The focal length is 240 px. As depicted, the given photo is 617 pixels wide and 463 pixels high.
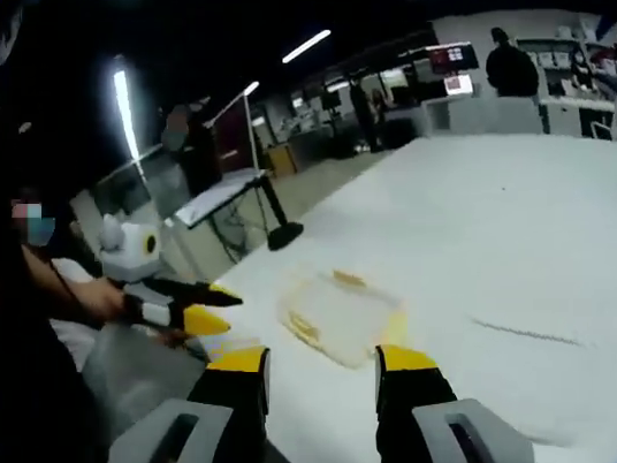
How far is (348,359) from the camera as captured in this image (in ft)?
0.805

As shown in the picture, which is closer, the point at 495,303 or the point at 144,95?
the point at 495,303

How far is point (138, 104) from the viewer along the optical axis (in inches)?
122.66

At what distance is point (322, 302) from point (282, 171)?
16.260ft

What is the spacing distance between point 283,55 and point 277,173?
2.593 metres

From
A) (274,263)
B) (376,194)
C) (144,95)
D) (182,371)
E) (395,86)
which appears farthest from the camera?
(395,86)

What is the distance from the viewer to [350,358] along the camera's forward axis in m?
0.245

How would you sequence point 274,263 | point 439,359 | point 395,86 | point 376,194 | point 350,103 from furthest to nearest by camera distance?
point 350,103 → point 395,86 → point 376,194 → point 274,263 → point 439,359

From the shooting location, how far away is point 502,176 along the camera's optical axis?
448 mm

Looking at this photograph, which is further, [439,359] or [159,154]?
[159,154]

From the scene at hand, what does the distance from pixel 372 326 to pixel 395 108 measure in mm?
4490

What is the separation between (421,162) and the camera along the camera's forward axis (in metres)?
0.736

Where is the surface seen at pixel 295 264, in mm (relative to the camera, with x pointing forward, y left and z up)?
(477, 26, -65)

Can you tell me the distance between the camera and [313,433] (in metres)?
0.178

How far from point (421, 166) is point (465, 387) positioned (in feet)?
2.267

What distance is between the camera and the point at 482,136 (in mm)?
790

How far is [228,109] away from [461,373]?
0.857 meters

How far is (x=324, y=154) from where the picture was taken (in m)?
5.020

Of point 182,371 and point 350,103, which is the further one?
point 350,103

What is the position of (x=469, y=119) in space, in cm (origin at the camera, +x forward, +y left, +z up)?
(85.5, -73.1, 52.1)

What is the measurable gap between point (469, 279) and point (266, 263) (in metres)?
0.398

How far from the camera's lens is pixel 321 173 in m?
4.321

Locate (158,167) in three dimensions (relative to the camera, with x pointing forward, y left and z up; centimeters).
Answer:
(428.0, 315.0, 132.9)
